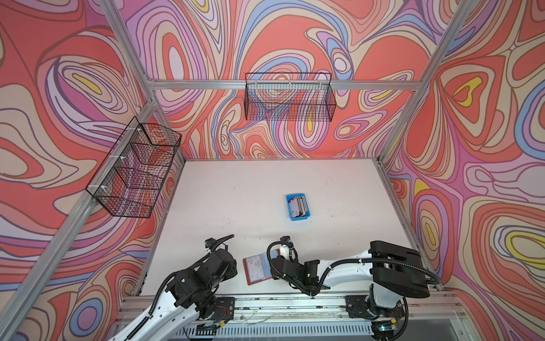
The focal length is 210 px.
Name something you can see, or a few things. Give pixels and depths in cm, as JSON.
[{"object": "red leather card holder", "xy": [257, 268], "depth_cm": 82.7}, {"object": "blue plastic tray", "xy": [298, 206], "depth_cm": 98.4}, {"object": "stack of cards in tray", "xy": [298, 208], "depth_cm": 97.6}, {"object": "aluminium base rail", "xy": [285, 317], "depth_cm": 73.6}]
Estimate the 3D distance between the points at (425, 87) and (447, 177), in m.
0.423
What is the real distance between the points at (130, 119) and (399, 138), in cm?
126.4
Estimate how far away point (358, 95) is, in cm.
100.4
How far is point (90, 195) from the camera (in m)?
0.605
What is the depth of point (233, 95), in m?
0.989
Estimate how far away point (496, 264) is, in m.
0.627
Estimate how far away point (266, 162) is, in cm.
127.9
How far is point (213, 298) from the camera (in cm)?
65.3
